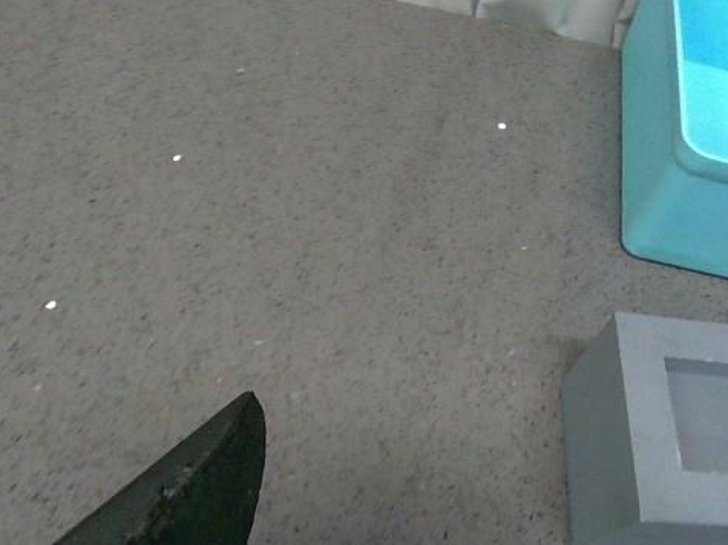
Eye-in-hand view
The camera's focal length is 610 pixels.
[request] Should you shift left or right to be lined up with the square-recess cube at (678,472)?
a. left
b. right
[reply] b
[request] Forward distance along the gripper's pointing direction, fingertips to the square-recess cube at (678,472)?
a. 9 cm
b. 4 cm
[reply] a
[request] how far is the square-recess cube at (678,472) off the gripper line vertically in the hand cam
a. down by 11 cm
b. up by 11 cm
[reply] a
